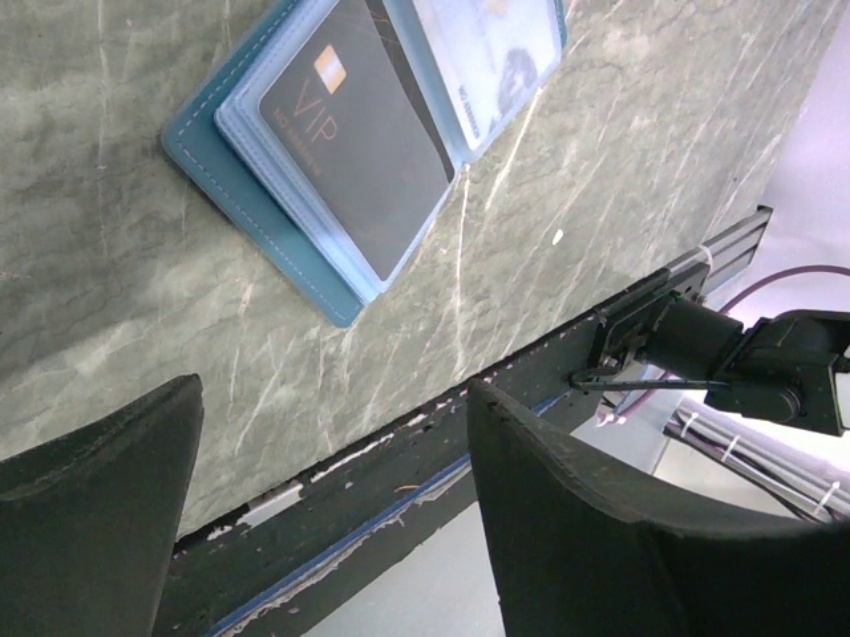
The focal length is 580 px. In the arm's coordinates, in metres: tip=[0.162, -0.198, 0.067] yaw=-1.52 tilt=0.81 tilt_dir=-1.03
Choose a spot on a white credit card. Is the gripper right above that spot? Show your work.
White credit card: pixel (492, 36)
Going straight down, the gripper lands at: (214, 306)
Error right in the image ≈ 0.109 m
Error up in the image ≈ 0.075 m
Image right, in the arm's axes = (cos(yaw), sin(yaw)) = (cos(-1.52), sin(-1.52)) = (0.051, -0.999)
Image up, in the arm's axes = (-sin(yaw), cos(yaw)) = (0.999, 0.051)
Move = error right × image right + error up × image up = 0.109 × (0.051, -0.999) + 0.075 × (0.999, 0.051) = (0.080, -0.105) m
New position = tip + move = (0.162, -0.198) + (0.080, -0.105) = (0.242, -0.303) m
Length of the move = √(0.080² + (-0.105)²) = 0.132 m
Lined up (within 0.02 m)? 0.132 ≥ 0.02, so no
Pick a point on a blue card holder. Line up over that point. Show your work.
Blue card holder: pixel (194, 145)
Going straight down, the gripper lands at: (214, 306)
Error right in the image ≈ -0.005 m
Error up in the image ≈ 0.054 m
Image right, in the arm's axes = (cos(yaw), sin(yaw)) = (cos(-1.52), sin(-1.52)) = (0.051, -0.999)
Image up, in the arm's axes = (-sin(yaw), cos(yaw)) = (0.999, 0.051)
Move = error right × image right + error up × image up = -0.005 × (0.051, -0.999) + 0.054 × (0.999, 0.051) = (0.054, 0.008) m
New position = tip + move = (0.162, -0.198) + (0.054, 0.008) = (0.216, -0.190) m
Length of the move = √(0.054² + 0.008²) = 0.055 m
Lined up before moving (within 0.02 m)? 0.055 ≥ 0.02, so no
